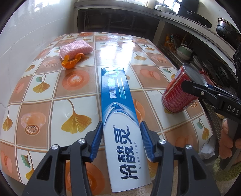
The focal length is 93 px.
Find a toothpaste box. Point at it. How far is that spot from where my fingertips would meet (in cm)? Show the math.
Where the fingertips would meet: at (120, 125), depth ≈ 13.1 cm
Toothpaste box: at (119, 114), depth ≈ 11.5 cm
Ahead = object depth - fingertip depth = 11.5 - 13.1 = -1.6 cm
Right of the fingertips ≈ -0.2 cm
Down from the fingertips ≈ -1.8 cm
Straight-line distance = √(ahead² + right² + down²) = √((-1.6)² + (-0.2)² + (-1.8)²) = 2.4 cm
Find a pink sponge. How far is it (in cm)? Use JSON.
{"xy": [75, 49], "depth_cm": 21.4}
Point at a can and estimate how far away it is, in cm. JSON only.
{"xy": [180, 92], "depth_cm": 13.0}
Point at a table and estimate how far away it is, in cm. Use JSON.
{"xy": [45, 84], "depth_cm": 16.3}
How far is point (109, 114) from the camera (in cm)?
11.4
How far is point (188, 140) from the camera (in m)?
0.141
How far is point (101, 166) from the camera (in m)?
0.103
